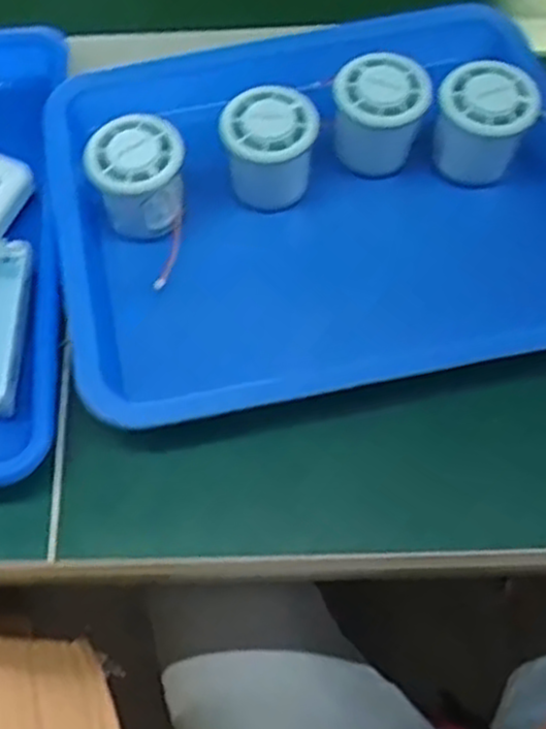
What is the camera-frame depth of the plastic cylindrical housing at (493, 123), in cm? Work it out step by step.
Edge pixels: (487, 60), (487, 186)
True span parallel to the image plane ≈ 7.7 cm
Span in the image = 186 − 60 = 126 px
Focal length ≈ 830 px
Distance = focal length × true span / span in the image = 830 × 7.7 / 126 = 50.7 cm
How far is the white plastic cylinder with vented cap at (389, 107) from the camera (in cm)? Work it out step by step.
Edge pixels: (380, 52), (380, 177)
True span parallel to the image plane ≈ 8.0 cm
Span in the image = 177 − 52 = 125 px
Distance = focal length × true span / span in the image = 830 × 8.0 / 125 = 53.1 cm
